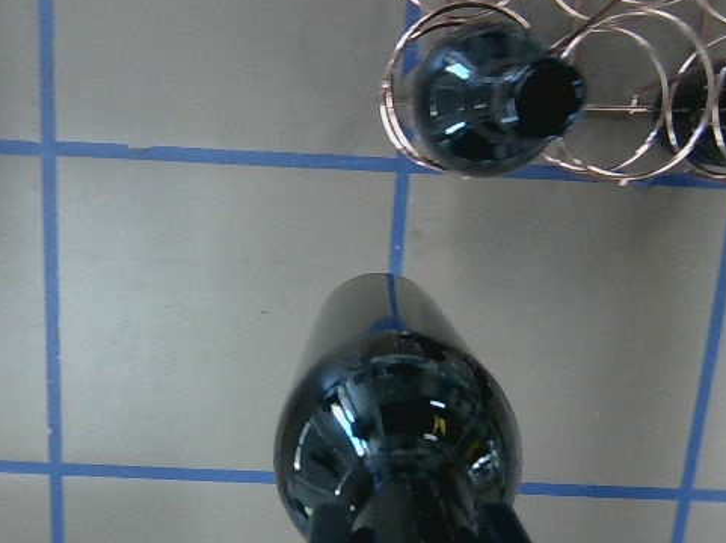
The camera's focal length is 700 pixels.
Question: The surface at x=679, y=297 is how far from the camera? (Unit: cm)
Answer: 50.8cm

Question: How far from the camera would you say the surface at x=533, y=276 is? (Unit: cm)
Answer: 50.4cm

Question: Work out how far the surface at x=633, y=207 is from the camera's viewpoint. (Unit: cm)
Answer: 49.5cm

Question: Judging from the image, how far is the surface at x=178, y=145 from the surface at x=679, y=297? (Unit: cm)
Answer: 37.5cm

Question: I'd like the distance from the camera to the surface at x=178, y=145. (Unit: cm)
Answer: 48.4cm

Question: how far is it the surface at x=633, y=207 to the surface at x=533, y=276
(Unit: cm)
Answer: 8.5cm

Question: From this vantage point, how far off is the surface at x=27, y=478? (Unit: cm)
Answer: 53.0cm

